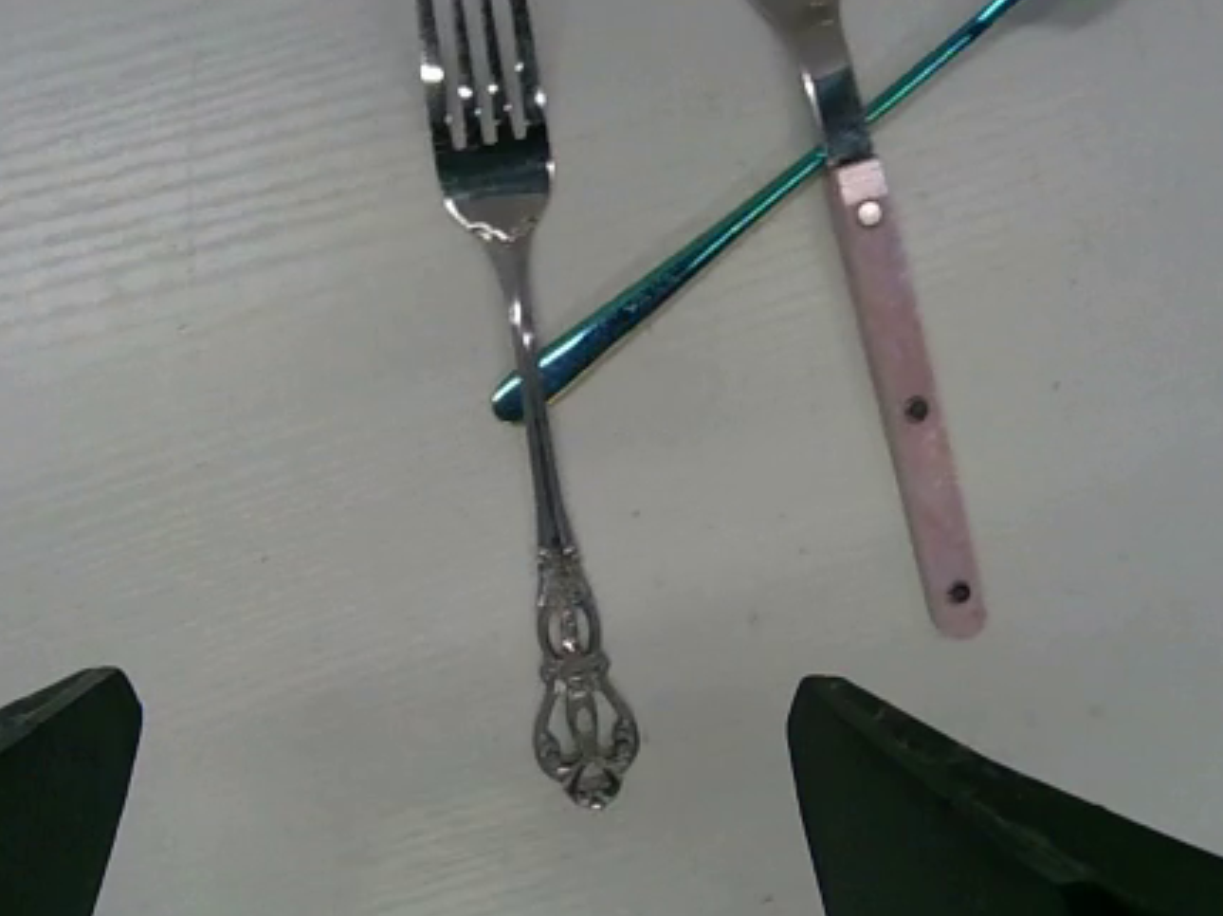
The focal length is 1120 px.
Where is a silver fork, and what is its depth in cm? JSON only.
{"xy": [487, 112], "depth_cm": 24.8}
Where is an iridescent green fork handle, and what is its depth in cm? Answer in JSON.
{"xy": [607, 325], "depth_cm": 25.6}
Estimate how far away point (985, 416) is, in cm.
26.7
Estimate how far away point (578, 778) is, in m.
0.273
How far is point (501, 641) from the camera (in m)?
0.268
